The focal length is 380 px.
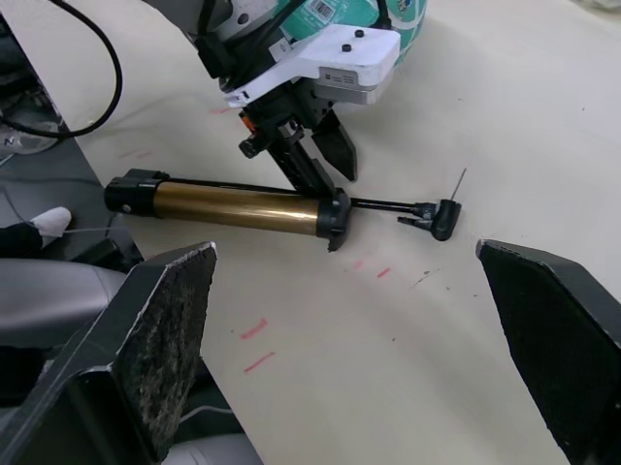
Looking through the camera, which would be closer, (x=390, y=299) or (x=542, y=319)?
(x=542, y=319)

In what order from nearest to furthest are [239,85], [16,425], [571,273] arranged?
1. [16,425]
2. [571,273]
3. [239,85]

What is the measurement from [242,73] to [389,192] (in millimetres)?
148

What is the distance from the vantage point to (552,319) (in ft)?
0.234

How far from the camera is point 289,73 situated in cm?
21.7

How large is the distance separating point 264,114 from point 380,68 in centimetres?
8.0

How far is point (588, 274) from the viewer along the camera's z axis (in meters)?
0.071

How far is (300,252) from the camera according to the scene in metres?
0.286

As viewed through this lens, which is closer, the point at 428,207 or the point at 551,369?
the point at 551,369

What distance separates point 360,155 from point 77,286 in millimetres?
361

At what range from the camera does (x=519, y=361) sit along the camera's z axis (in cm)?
8.4

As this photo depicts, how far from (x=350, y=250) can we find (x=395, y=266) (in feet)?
0.115

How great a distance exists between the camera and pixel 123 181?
0.960 feet

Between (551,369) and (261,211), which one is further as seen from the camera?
(261,211)

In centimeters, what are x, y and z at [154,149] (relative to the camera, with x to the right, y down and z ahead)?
(-14.1, -7.3, 34.7)

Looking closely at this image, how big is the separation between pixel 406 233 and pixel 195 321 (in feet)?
0.749

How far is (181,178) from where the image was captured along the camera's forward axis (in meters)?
0.310

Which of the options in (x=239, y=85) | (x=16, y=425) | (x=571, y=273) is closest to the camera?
(x=16, y=425)

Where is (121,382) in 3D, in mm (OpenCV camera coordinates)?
(-28, 23, 57)

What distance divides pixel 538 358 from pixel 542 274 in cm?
1.8

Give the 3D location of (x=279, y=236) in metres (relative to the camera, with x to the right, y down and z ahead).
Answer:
(-0.021, 0.006, 0.293)

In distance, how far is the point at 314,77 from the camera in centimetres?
21.5

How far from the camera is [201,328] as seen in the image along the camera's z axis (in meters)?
0.091
